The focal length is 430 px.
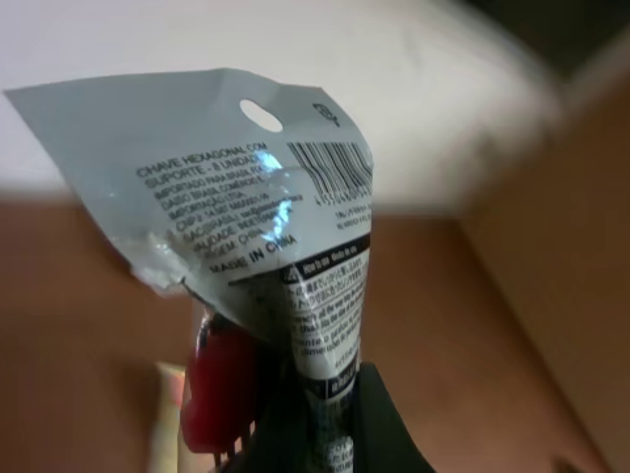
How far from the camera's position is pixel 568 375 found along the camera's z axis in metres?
0.856

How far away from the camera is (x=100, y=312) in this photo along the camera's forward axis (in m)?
0.491

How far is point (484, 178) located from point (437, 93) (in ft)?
1.310

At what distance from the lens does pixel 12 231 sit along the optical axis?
1.611 feet

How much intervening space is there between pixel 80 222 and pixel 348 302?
1.811ft

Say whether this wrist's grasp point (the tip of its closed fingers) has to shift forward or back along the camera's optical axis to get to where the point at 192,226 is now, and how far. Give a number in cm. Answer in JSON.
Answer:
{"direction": "back", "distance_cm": 2.2}

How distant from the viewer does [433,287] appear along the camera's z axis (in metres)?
0.912

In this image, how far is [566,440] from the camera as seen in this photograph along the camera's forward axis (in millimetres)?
844

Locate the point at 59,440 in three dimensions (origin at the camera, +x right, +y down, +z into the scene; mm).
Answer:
(-234, 188, 399)

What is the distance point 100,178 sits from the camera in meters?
0.073

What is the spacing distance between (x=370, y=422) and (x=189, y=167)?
2.11 inches

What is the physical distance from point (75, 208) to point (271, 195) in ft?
1.834

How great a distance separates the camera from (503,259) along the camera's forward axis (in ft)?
3.325

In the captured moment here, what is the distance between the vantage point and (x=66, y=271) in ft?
1.632

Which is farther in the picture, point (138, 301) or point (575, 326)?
point (575, 326)

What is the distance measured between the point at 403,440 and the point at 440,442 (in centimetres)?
68.0

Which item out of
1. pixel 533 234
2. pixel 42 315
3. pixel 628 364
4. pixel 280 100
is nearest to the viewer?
pixel 280 100

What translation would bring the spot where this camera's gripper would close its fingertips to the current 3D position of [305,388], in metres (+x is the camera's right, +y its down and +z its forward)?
(-0.005, -0.005, -0.015)

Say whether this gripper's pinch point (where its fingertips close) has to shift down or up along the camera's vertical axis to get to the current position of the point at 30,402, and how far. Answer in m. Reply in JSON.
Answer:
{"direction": "down", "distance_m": 0.121}

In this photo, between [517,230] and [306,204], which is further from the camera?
[517,230]

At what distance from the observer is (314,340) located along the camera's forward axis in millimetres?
76

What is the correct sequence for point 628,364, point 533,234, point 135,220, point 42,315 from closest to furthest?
1. point 135,220
2. point 42,315
3. point 628,364
4. point 533,234

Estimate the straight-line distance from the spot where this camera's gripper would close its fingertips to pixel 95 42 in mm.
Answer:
408

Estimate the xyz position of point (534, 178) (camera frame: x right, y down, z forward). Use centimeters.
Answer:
(51.1, -13.6, 96.2)

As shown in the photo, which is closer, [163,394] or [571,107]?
[163,394]

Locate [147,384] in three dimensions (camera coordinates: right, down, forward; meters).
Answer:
(-0.182, 0.161, 0.471)

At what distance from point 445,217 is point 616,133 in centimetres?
42.0
